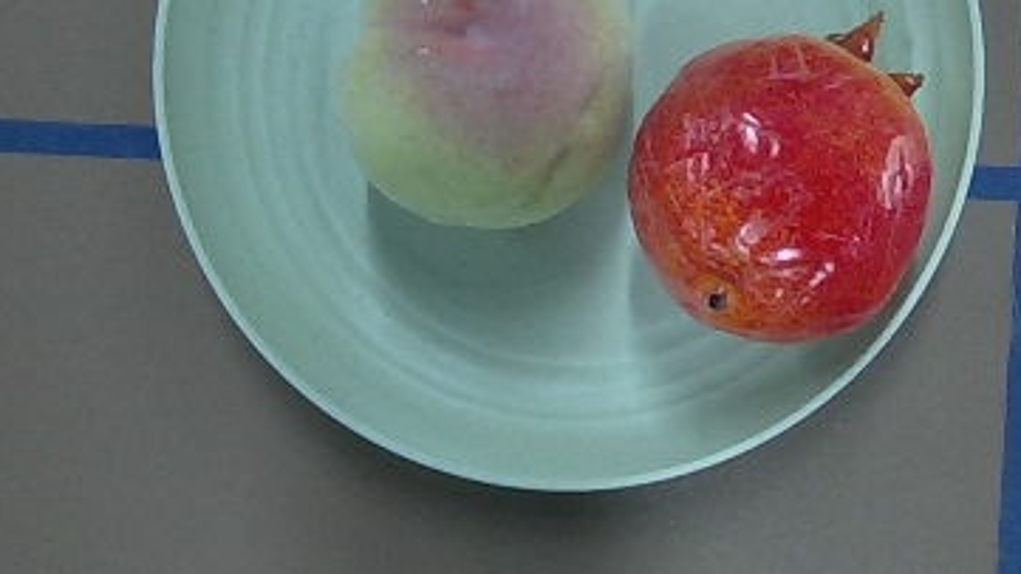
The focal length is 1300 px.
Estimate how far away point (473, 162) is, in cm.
31.7
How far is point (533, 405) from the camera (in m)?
0.38
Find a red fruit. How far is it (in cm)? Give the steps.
Position in the image: (782, 188)
Edges: (753, 39), (818, 338)
Size in pixels = sqrt((818 - 753)^2 + (338 - 39)^2) = 306 px
Real size: about 7.4 cm
Depth = focal length * real size / size in pixels = 1300 * 7.4 / 306 = 31.4 cm
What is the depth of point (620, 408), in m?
0.38
